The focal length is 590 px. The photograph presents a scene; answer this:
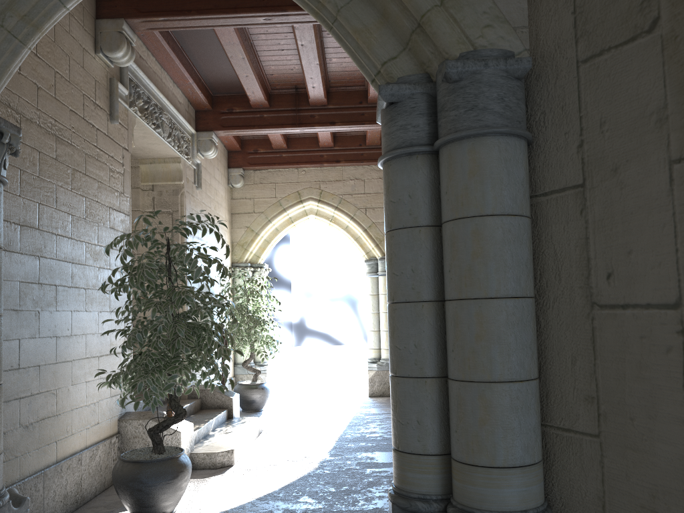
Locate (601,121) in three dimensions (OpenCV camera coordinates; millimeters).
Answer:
(688, -432, 1569)

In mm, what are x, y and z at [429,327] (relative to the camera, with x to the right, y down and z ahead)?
(268, 133, 1806)

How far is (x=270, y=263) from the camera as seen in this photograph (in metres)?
9.43

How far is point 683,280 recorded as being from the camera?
1368mm

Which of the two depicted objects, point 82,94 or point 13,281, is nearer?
point 13,281

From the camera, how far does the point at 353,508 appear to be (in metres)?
3.13

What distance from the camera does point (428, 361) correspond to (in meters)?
1.80

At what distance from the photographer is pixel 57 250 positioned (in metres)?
3.18

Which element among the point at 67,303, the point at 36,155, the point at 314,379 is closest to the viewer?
the point at 36,155

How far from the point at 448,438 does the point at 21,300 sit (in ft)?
7.05

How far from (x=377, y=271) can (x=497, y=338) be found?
6010 millimetres

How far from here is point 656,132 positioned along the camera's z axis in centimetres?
143

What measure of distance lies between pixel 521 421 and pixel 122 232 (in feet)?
10.6

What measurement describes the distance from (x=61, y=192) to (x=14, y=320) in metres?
0.82

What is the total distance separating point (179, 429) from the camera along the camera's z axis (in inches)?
153

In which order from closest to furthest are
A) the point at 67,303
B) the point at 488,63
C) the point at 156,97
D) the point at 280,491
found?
the point at 488,63, the point at 67,303, the point at 280,491, the point at 156,97

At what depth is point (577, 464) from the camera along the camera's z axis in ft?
5.39

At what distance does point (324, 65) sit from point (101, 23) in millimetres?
2204

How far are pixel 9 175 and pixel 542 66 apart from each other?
2.36 meters

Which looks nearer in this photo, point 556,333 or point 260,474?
point 556,333

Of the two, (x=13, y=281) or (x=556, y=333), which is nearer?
(x=556, y=333)

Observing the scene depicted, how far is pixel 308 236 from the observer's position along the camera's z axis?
9.44 metres

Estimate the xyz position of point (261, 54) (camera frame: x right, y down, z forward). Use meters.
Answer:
(-0.71, -2.01, 5.19)
